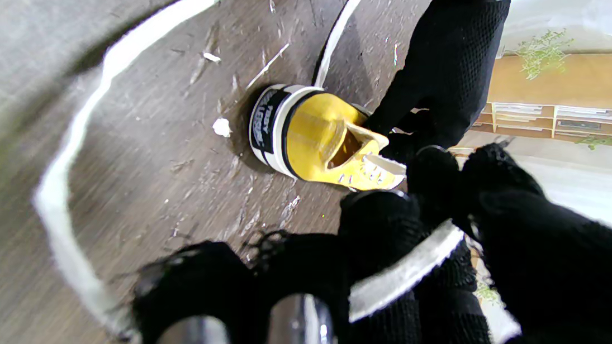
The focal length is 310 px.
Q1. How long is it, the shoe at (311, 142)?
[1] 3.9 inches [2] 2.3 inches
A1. [1] 3.9 inches

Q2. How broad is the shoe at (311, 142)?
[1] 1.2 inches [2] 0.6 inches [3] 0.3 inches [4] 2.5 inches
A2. [4] 2.5 inches

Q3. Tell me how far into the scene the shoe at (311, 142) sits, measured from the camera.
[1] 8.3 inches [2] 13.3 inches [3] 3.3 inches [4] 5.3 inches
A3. [1] 8.3 inches

